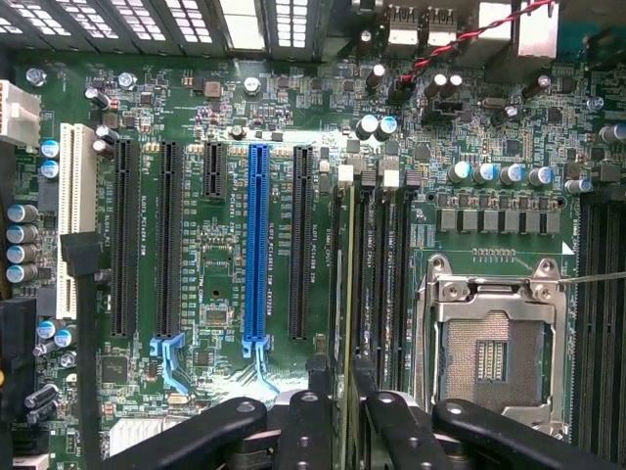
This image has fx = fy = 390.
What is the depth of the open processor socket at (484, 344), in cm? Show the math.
True span ≈ 7.5 cm
Edges: (417, 342), (564, 348)
Span in pixels = √((564 - 417)² + (348 - 342)²) = 147 px
Distance from the camera = focal length · true span / span in pixels = 390 · 7.5 / 147 = 19.9 cm
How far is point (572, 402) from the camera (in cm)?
19.2
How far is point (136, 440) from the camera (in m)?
0.17
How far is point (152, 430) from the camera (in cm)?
17.6
